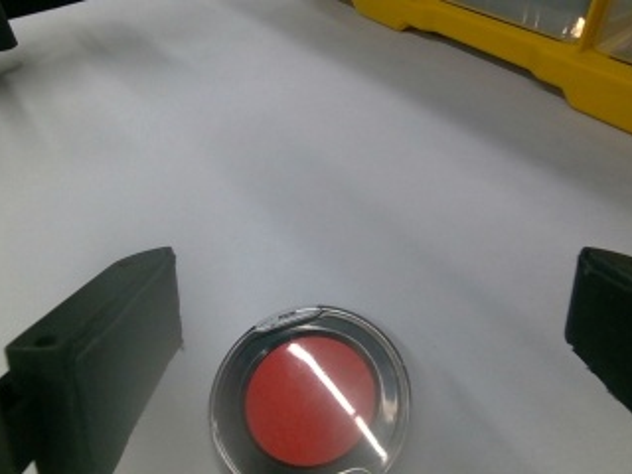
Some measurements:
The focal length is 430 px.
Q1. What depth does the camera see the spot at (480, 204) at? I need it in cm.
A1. 18.6 cm

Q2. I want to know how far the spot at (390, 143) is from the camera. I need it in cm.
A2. 22.2 cm

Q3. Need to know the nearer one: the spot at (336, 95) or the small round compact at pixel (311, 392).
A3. the small round compact at pixel (311, 392)

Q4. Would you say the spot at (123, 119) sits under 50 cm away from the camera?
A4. yes

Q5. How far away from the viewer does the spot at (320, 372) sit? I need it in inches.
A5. 5.5 in

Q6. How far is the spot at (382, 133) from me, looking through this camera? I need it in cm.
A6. 22.9 cm

